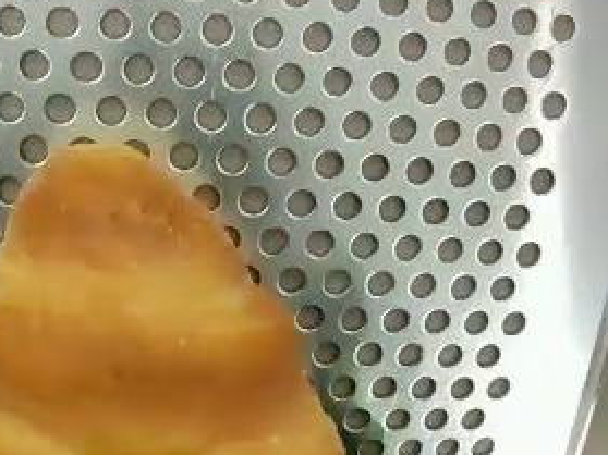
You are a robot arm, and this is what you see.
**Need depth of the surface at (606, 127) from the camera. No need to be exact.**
14 centimeters

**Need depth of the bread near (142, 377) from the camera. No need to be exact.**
10 centimeters

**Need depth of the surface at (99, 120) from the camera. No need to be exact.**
12 centimeters

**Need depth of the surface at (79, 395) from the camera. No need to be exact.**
10 centimeters

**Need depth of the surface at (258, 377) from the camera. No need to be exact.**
11 centimeters

